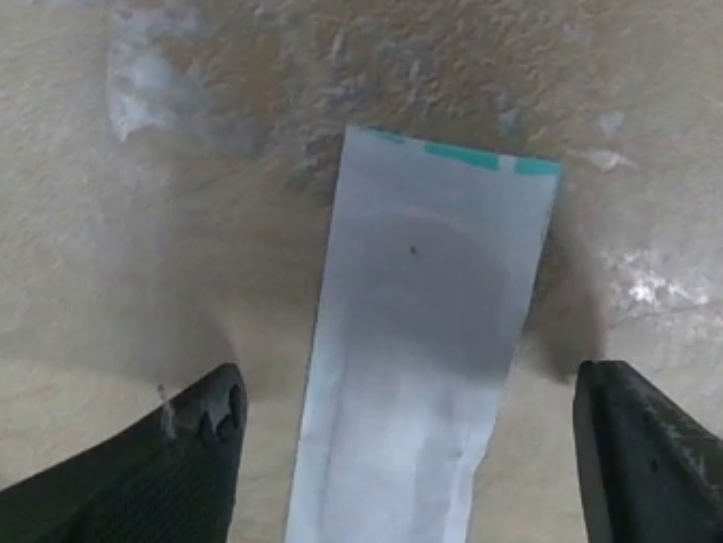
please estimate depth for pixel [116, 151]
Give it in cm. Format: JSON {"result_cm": 13.6}
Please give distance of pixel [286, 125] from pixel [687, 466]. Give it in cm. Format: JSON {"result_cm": 7.2}
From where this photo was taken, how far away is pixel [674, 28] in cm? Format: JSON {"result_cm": 12.4}
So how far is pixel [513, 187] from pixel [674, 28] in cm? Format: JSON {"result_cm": 3.3}
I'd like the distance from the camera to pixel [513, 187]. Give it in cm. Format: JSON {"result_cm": 13.6}
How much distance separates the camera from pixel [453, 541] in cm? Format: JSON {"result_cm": 16.1}
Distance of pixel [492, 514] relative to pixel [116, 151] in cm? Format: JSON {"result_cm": 9.1}
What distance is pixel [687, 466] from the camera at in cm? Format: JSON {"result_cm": 10.1}
